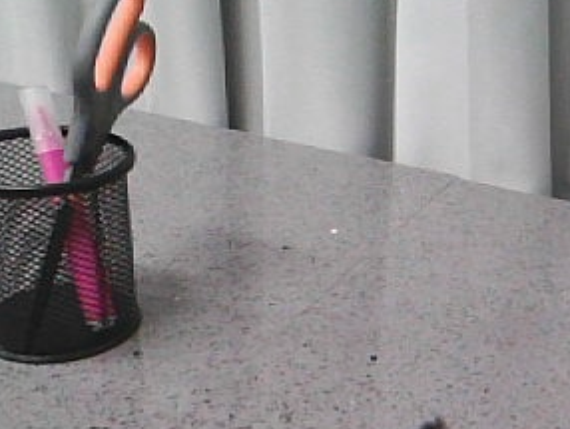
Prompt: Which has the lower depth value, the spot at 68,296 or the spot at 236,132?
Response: The spot at 68,296, by the look of it.

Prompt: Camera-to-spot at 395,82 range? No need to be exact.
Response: Roughly 30 in from the viewpoint.

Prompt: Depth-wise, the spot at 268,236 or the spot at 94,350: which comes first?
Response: The spot at 94,350 is the nearer one.

